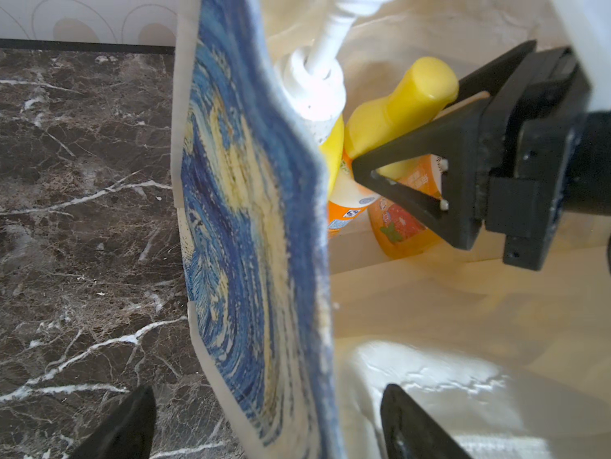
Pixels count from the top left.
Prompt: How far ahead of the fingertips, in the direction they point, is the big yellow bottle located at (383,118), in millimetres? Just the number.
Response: 115

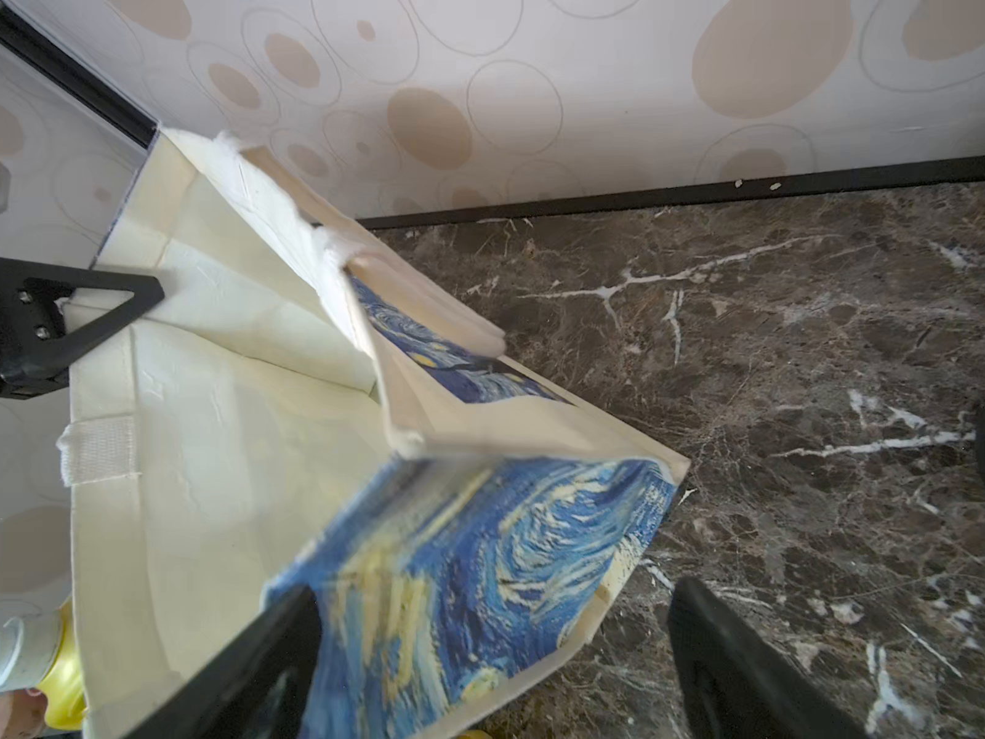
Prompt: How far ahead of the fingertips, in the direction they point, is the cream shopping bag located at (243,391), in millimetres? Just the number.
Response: 190

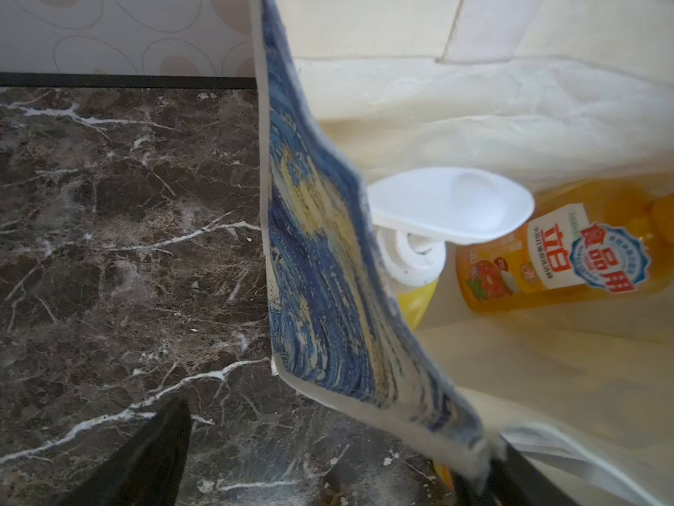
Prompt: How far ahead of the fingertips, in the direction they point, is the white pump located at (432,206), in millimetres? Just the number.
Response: 20

